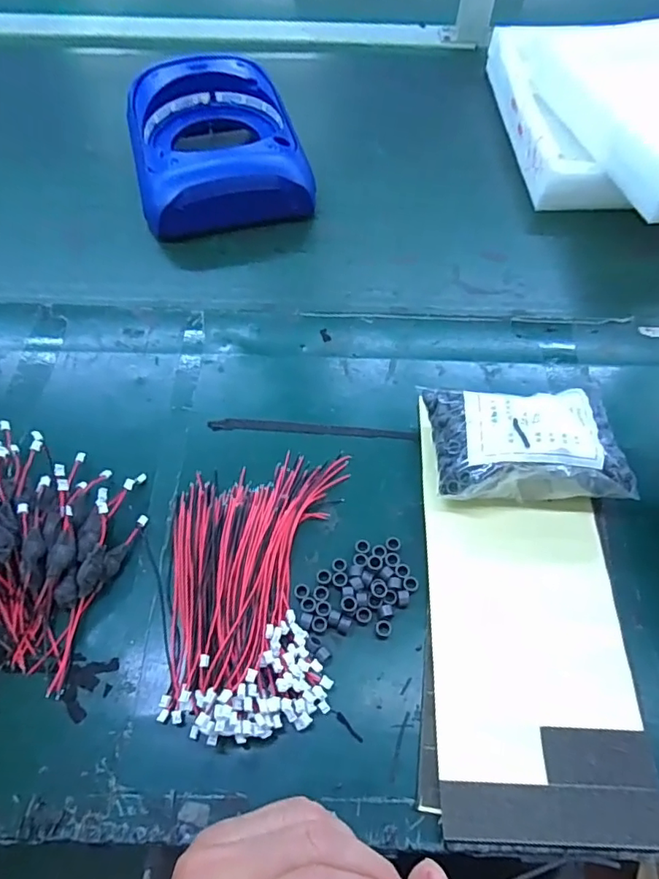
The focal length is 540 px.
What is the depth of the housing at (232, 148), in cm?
56.5
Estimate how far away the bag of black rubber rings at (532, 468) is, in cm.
38.8
